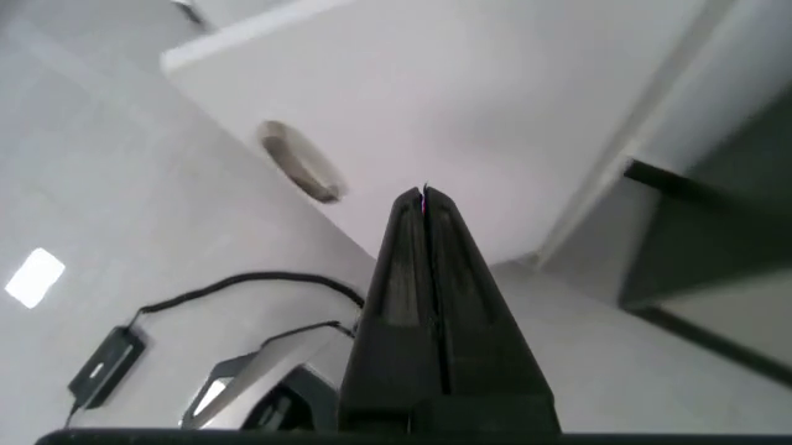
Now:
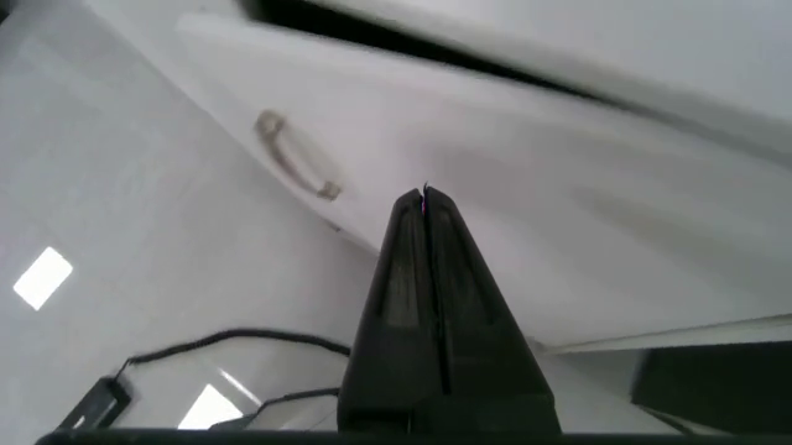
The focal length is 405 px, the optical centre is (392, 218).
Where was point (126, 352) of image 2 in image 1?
[138, 304]
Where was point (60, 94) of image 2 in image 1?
[53, 65]
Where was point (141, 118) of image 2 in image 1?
[137, 83]
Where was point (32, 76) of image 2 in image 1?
[23, 49]
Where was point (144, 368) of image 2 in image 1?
[156, 317]
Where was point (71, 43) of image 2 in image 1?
[60, 16]
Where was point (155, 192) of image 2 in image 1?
[155, 152]
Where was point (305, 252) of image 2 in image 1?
[305, 198]
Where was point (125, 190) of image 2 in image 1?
[126, 153]
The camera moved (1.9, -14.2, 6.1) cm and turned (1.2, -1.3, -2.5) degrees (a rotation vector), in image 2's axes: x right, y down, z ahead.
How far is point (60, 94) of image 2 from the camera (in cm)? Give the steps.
Same point in image 1: (53, 65)
Lens distortion: small
With the camera's turn undone = (53, 65) rotated by (-1.2, 1.3, 2.5) degrees = (77, 63)
Parallax in y = 63 - 94 = -31 px
Pixels from centre = 63 - 218 = -155 px
Depth = (focal length · move down - pixels from centre · move ahead) / parallax = (405 · (-14.2) - (-155) · 6.1) / (-31) = (-5751 - (-945.5)) / (-31) = -4805.5 / (-31) = 155.0 cm
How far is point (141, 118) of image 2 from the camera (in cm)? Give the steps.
Same point in image 1: (137, 83)
Lens distortion: small
With the camera's turn undone = (137, 83) rotated by (-1.2, 1.3, 2.5) degrees = (157, 84)
Parallax in y = 84 - 118 = -34 px
Pixels from centre = 84 - 218 = -134 px
Depth = (focal length · move down - pixels from centre · move ahead) / parallax = (405 · (-14.2) - (-134) · 6.1) / (-34) = (-5751 - (-817.4)) / (-34) = -4933.6 / (-34) = 145.1 cm
